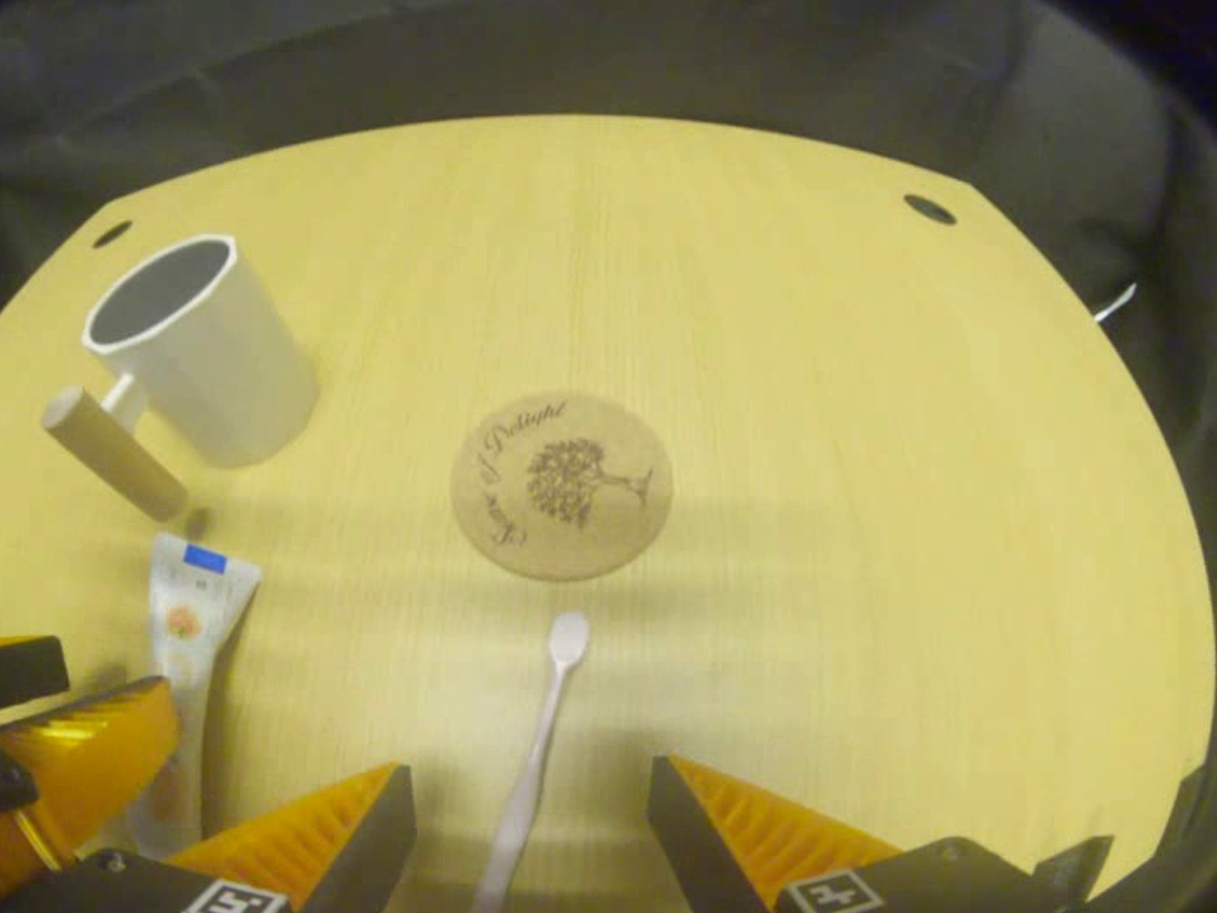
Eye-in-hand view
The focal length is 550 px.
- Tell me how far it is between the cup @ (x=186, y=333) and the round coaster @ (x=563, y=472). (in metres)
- 0.144 m.
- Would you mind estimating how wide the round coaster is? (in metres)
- 0.080 m.
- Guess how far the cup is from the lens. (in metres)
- 0.145 m.
